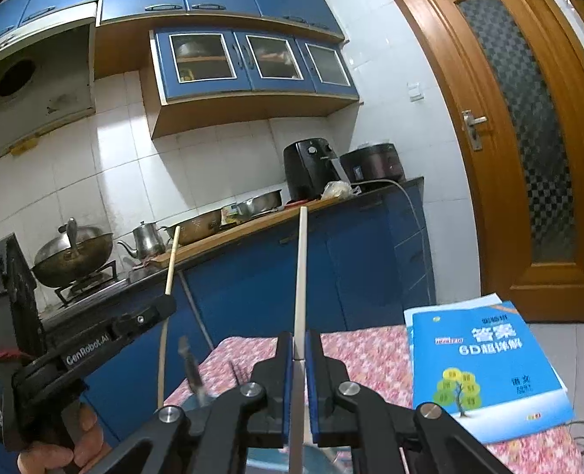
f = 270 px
Who's closer to the camera, the spot at column 243, row 305 or the spot at column 297, row 250?

Closer: the spot at column 243, row 305

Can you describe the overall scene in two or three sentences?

A black gripper reaches over a table with a floral cover in a kitchen with white tiled walls. Blue cabinets line the wall, with pots, a kettle and other cookware on the counter. A brown wooden door with a patterned panel stands on the right.

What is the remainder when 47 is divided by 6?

The remainder is 5

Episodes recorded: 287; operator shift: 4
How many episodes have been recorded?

287 episodes

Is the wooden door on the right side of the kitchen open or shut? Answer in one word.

Shut

From the camera, how far is the point seen at column 310, row 167?

About 1.112 m.

What distance is the floral cloth seen at column 364, row 351 from the camera at?

Roughly 0.376 m from the viewpoint.

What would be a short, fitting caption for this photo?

Robot gripper in a tiled kitchen

Which is the far one, the blue booklet seen at column 486, row 367 or the spot at column 123, row 143?

It's the spot at column 123, row 143.

